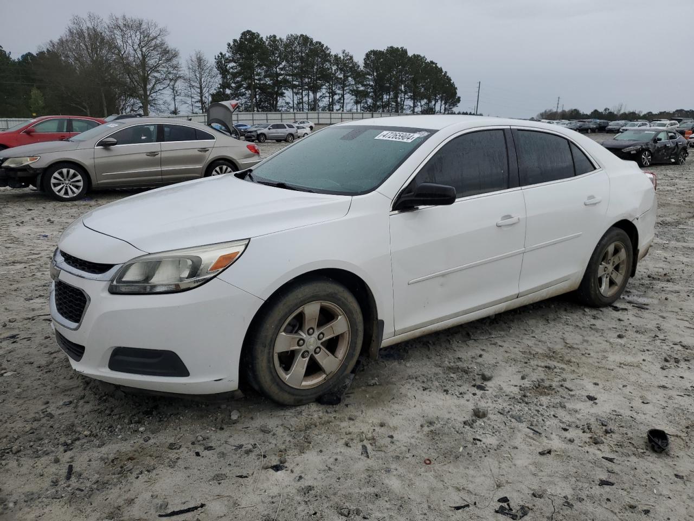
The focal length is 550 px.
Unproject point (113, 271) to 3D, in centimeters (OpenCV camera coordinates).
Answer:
(-116, 6, 274)

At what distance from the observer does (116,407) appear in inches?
124

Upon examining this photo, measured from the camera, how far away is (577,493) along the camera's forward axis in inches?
98.6

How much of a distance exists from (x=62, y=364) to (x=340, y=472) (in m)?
2.14

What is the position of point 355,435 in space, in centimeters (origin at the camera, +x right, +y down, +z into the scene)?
(4, 92, 292)

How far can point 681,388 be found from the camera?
11.5 ft

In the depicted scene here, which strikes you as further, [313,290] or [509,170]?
[509,170]

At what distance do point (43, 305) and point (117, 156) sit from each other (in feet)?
20.6

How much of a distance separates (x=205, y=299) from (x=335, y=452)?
100 centimetres

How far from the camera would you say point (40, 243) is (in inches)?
282

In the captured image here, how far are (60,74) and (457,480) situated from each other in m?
62.6

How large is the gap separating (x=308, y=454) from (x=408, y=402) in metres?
0.76

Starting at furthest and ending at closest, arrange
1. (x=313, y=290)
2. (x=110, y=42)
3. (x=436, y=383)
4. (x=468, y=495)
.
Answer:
(x=110, y=42) → (x=436, y=383) → (x=313, y=290) → (x=468, y=495)

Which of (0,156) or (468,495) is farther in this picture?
(0,156)

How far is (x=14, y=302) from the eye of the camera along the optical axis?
4.85m

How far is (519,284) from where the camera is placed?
13.3ft

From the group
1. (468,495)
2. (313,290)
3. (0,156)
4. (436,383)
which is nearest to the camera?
(468,495)

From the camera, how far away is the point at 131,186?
10.8m

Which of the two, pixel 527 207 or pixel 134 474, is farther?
pixel 527 207

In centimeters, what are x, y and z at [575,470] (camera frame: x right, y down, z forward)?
(110, 101, 267)

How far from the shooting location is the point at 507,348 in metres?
4.08

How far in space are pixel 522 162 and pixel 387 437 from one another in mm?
2286

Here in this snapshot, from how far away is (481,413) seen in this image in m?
3.13
